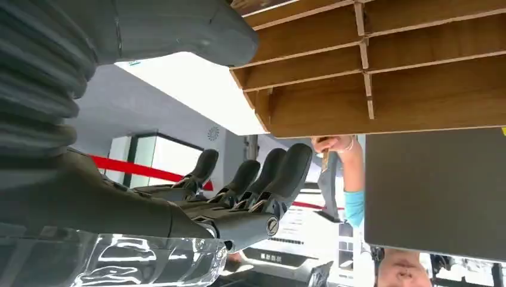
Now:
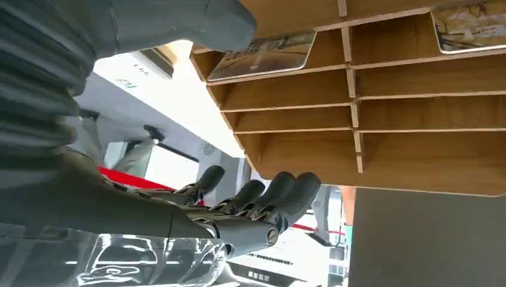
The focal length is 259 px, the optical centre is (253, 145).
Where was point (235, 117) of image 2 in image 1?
[244, 73]
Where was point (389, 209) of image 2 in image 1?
[400, 161]
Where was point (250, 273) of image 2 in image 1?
[262, 255]
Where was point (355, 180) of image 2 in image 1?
[366, 129]
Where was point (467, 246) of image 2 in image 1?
[479, 188]
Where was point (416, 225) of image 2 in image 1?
[428, 174]
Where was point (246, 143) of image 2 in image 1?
[256, 103]
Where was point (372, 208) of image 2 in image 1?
[383, 163]
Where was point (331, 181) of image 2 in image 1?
[343, 132]
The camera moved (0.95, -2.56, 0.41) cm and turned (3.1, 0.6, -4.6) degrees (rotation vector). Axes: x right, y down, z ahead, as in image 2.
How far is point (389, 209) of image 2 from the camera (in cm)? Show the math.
In image 1: (400, 161)
Lens distortion: small
Without the rotation = (400, 161) rotated by (-3.1, -0.6, 4.6) degrees = (395, 187)
Parallax in y = 187 − 209 = -22 px
Pixels from centre = 187 − 145 = 42 px
Depth = (focal length × move down − pixels from centre × move ahead) ÷ parallax = (259 × (-2.56) − 42 × 0.41) ÷ (-22) = (-663.04 − 17.22) ÷ (-22) = -680.26 ÷ (-22) = 30.9 cm
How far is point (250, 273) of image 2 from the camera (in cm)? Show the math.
In image 1: (262, 255)
Lens distortion: small
Without the rotation = (262, 255) rotated by (-3.1, -0.6, 4.6) degrees = (250, 272)
Parallax in y = 272 − 273 = -1 px, too small to triangulate
Depth ≈ 786.7 cm
